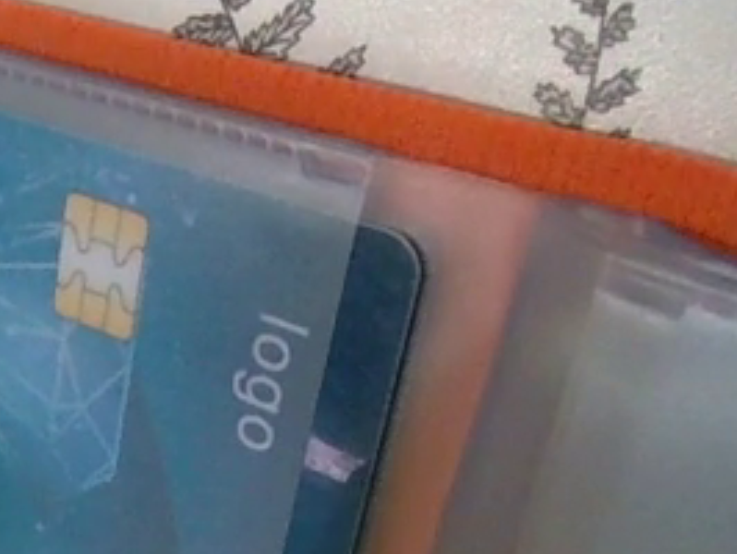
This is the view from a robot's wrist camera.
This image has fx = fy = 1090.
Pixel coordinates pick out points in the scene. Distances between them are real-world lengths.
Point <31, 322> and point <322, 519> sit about 3.3 cm from each other.
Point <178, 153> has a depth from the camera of 8.9 cm.
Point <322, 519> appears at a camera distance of 8.8 cm.
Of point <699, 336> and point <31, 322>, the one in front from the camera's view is point <699, 336>.
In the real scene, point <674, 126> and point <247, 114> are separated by 3.2 cm, point to point.
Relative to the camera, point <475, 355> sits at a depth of 8.1 cm.
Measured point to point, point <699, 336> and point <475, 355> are 1.6 cm apart.
